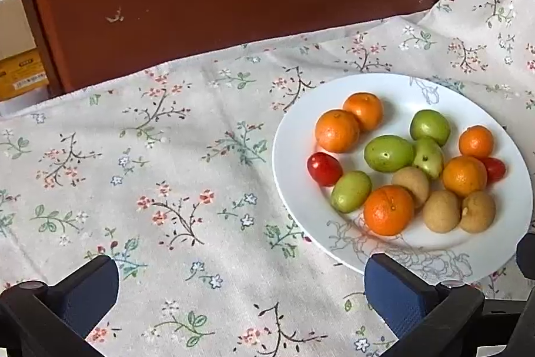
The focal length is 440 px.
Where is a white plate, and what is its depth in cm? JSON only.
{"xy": [458, 254], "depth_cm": 26.0}
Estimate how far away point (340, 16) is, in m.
0.426
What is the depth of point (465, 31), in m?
0.432
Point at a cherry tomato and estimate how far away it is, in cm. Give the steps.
Pixel: (324, 169)
Edge pixels: (309, 156), (338, 180)
Span in pixels = sqrt((338 - 309)^2 + (180 - 156)^2) = 38 px
Physical span: about 2.6 cm
Distance = focal length * physical span / span in pixels = 440 * 2.6 / 38 = 30.1 cm
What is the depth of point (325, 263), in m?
0.274
